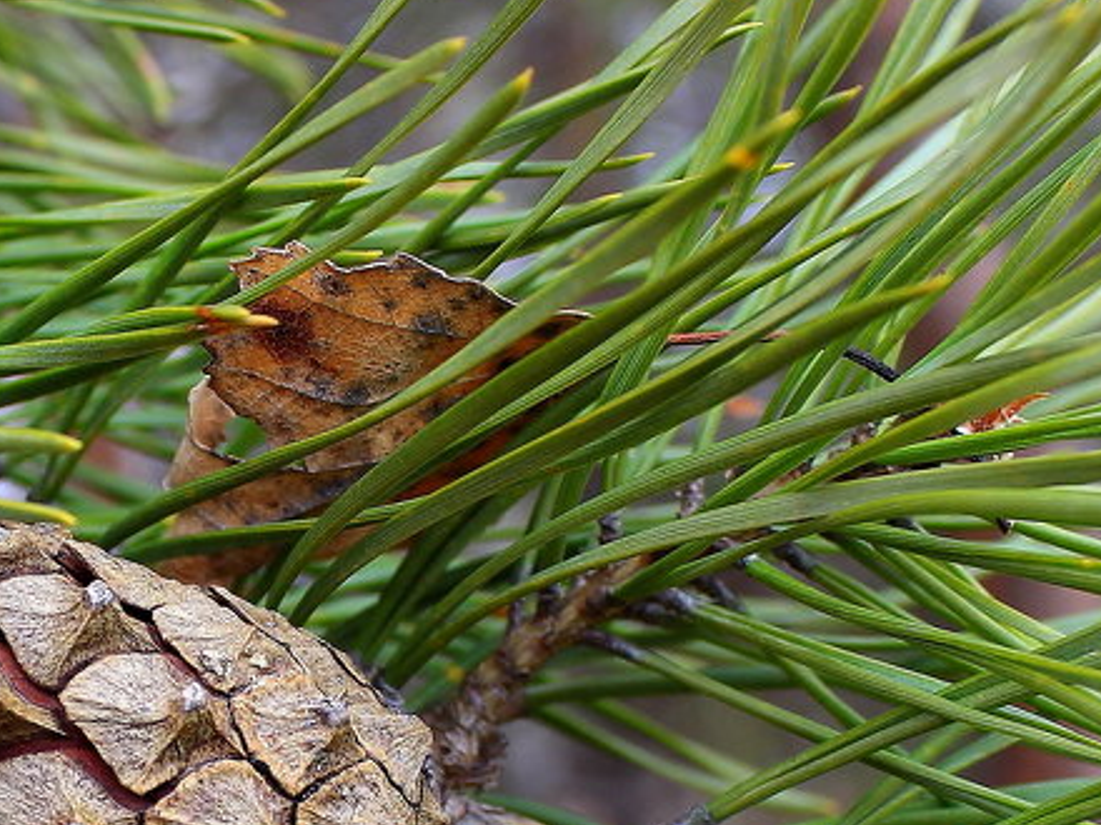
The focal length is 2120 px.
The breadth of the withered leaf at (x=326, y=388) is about 1.6 cm.
